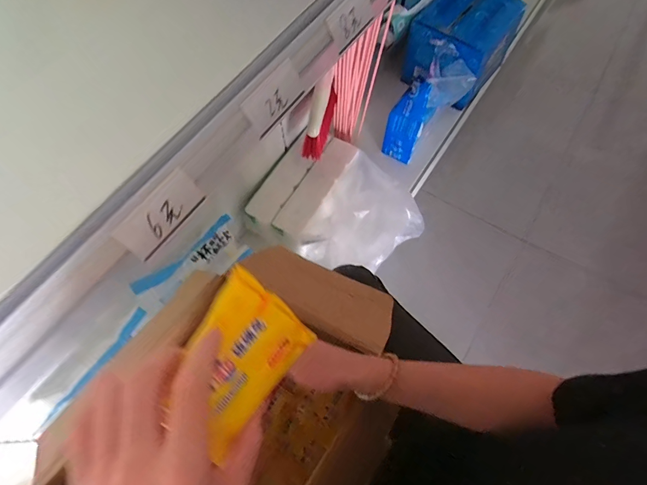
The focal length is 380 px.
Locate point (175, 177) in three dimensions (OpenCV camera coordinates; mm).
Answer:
(-114, -50, 297)

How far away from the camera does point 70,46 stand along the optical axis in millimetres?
443

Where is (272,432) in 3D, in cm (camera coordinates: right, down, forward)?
(-8.9, 33.8, 66.6)

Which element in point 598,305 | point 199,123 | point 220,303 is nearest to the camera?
point 220,303

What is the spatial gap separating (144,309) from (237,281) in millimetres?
646

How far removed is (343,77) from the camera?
3.434ft

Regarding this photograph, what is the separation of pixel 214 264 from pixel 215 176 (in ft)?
0.734

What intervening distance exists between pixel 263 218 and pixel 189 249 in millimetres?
229

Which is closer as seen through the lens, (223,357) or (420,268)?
(223,357)

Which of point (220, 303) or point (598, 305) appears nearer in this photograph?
point (220, 303)

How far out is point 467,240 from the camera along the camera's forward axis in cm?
146.1

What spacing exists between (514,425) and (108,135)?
1.908 ft

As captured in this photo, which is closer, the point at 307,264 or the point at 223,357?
the point at 223,357

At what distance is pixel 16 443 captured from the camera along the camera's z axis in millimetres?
774

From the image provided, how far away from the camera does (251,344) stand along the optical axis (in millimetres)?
254

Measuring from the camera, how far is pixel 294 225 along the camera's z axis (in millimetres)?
1029

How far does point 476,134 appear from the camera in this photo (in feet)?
4.806

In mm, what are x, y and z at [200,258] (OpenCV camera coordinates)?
(-288, 39, 903)

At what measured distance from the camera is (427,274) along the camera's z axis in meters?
1.633

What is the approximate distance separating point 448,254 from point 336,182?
695 millimetres

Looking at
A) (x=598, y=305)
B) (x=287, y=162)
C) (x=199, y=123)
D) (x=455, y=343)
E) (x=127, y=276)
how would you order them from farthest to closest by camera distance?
(x=455, y=343) → (x=598, y=305) → (x=287, y=162) → (x=127, y=276) → (x=199, y=123)

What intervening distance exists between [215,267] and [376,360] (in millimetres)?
624

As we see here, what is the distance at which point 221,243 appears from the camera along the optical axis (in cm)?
93.4
